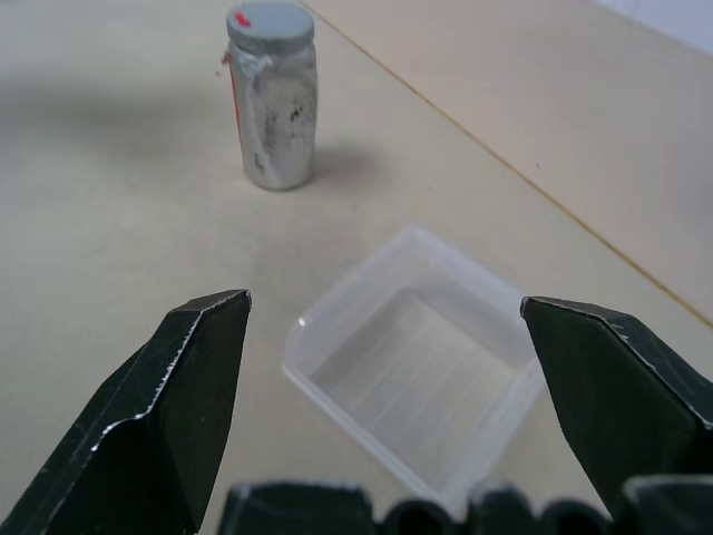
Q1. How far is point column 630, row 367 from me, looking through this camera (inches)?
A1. 2.6 in.

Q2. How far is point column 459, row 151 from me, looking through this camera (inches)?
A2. 15.2 in.

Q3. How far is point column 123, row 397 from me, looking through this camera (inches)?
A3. 2.4 in.

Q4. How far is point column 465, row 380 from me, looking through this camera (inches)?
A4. 9.9 in.

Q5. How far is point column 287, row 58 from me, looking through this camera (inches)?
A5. 9.9 in.

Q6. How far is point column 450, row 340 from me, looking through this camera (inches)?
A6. 10.6 in.

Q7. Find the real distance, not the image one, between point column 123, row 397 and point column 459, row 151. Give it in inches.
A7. Roughly 14.6 in in a straight line.

